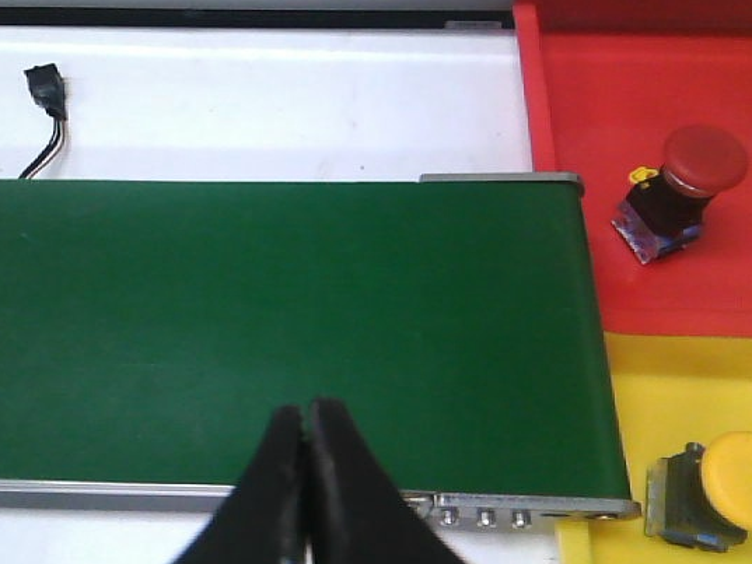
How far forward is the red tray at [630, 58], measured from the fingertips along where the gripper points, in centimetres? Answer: 38.1 cm.
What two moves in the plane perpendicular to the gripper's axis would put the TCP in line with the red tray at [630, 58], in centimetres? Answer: Right by 21.0 cm / up by 4.0 cm.
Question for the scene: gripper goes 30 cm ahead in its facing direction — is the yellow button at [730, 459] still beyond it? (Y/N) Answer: N.
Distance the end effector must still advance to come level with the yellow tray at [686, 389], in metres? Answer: 0.215 m.
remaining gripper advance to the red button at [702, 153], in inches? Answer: 9.2 in.
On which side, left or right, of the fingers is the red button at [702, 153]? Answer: Right.
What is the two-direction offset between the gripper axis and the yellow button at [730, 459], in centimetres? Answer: Right by 16.0 cm / down by 9.2 cm.
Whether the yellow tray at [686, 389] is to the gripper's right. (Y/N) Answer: Y.
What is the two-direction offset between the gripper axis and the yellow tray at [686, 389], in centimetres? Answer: Right by 19.1 cm / down by 11.1 cm.
